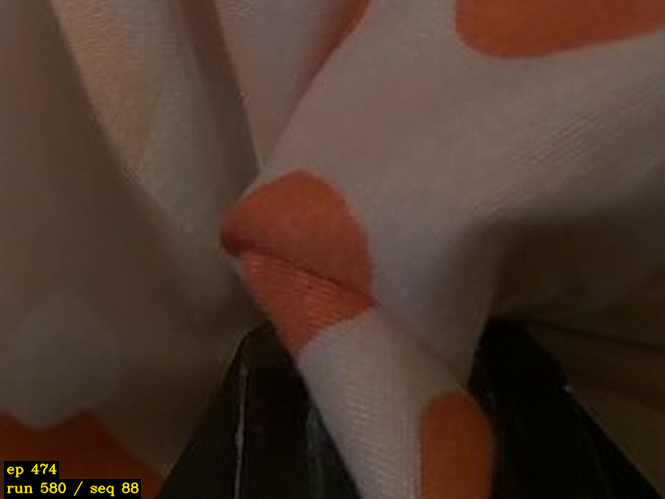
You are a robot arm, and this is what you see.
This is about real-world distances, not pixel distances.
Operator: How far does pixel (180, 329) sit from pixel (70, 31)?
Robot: 1.3 inches
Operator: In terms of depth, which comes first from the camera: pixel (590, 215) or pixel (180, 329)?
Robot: Pixel (590, 215)
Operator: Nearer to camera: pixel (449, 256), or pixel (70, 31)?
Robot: Pixel (449, 256)
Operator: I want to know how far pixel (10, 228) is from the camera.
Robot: 3.1 inches
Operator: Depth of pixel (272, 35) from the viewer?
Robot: 3.5 inches
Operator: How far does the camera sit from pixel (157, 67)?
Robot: 3.6 inches
